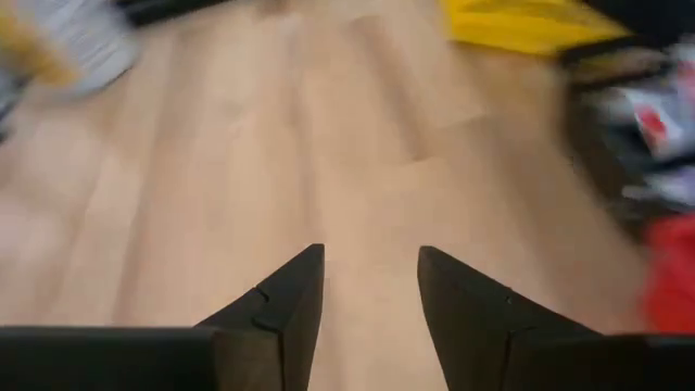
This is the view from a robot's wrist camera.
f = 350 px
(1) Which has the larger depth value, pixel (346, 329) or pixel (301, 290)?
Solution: Pixel (346, 329)
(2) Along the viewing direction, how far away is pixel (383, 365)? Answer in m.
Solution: About 0.172 m
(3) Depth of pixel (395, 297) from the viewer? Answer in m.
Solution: About 0.189 m
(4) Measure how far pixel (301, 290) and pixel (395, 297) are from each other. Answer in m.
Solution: About 0.127 m
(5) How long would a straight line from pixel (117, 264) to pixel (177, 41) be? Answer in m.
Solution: About 0.286 m
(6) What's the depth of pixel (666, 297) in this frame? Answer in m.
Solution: About 0.137 m
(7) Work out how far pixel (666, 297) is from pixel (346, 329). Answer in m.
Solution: About 0.137 m
